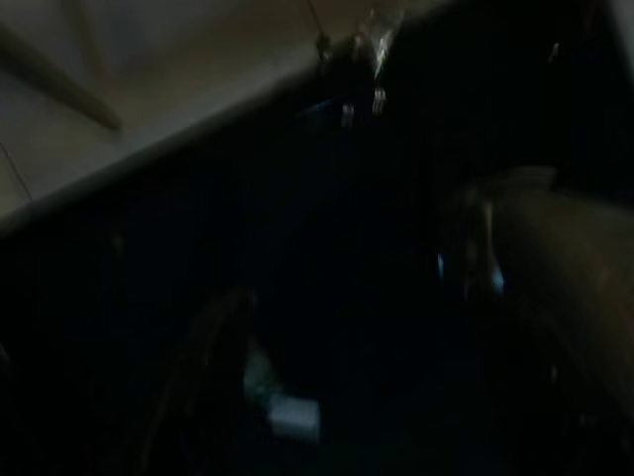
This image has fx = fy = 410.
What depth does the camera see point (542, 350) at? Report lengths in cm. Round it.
Point (542, 350) sits about 8 centimetres away.

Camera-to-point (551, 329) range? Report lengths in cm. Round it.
Maybe 8 centimetres.

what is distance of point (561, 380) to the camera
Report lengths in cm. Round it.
Depth: 7 centimetres.

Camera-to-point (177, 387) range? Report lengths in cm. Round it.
Its depth is about 7 centimetres.

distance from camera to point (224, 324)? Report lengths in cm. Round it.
The camera is 9 centimetres from point (224, 324).

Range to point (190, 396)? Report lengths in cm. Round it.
Roughly 7 centimetres from the viewpoint.

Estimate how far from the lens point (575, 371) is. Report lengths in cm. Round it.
It's about 7 centimetres away.

